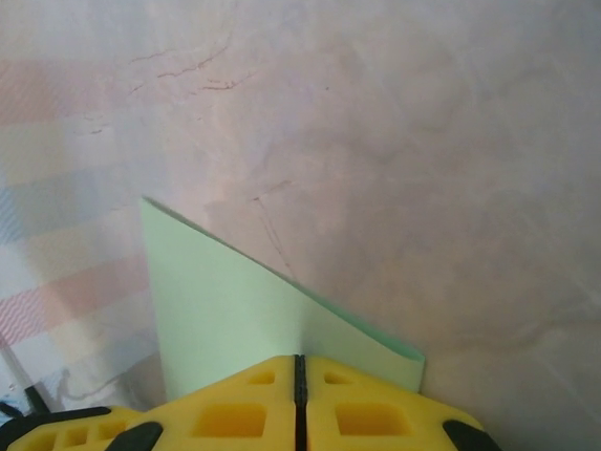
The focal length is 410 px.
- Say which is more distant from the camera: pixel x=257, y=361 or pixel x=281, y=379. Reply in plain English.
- I'd go with pixel x=257, y=361.
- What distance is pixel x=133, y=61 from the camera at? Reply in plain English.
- Maybe 0.106 m.
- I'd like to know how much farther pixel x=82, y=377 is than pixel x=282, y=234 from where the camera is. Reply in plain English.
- The gap is 0.187 m.
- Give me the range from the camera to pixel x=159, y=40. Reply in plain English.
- It's roughly 0.095 m from the lens.
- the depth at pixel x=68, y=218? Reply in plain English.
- That's 0.187 m.
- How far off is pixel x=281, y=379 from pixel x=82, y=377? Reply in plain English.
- It's about 0.252 m.
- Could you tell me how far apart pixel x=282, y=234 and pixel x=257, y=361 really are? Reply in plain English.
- It comes to 0.041 m.
